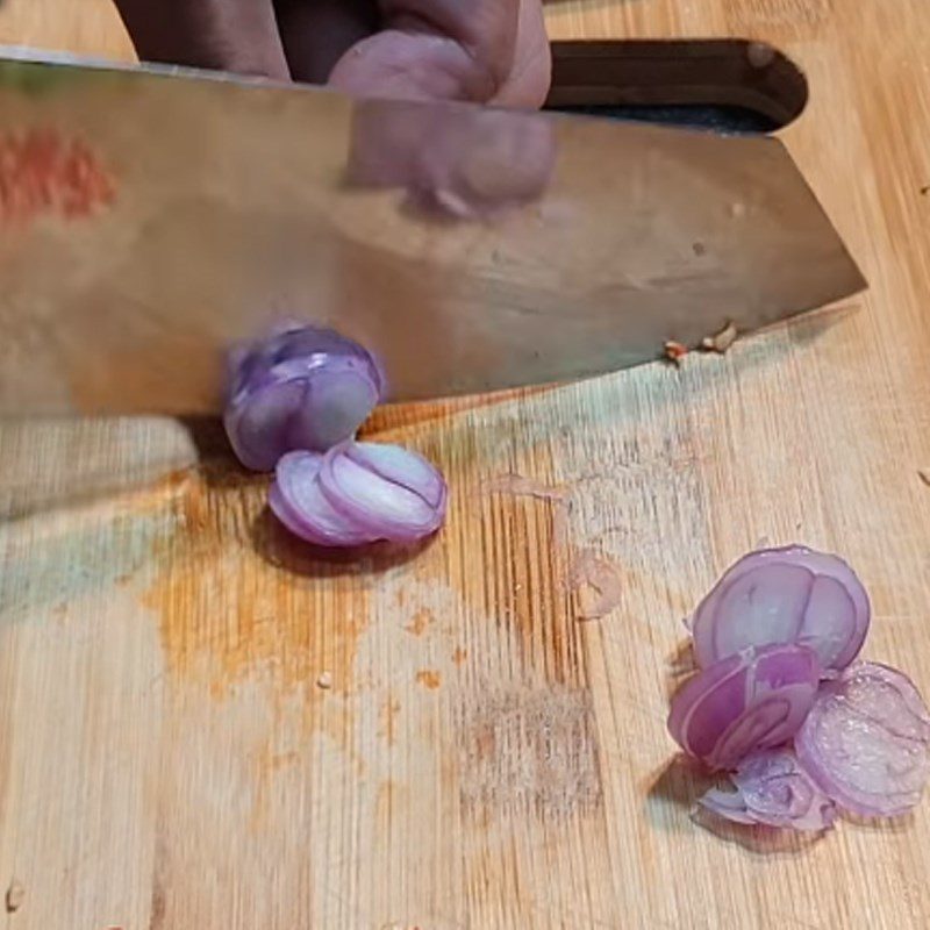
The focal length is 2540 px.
How long is the shallot slice at [785, 608] from one end to the other in cm?
Answer: 3 centimeters
Depth reading at the shallot slice at [785, 608]?
A: 9 centimeters
B: 45 centimeters
C: 27 centimeters
D: 16 centimeters
Answer: B
